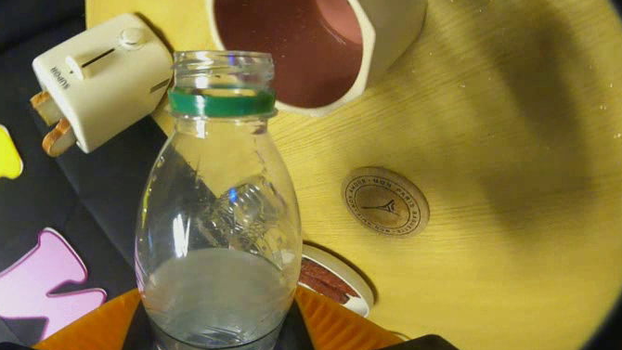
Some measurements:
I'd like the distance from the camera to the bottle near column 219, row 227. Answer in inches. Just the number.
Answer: 3.2
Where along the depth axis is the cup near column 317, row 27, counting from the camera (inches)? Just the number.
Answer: 7.0
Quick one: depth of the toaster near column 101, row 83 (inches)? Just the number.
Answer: 10.5
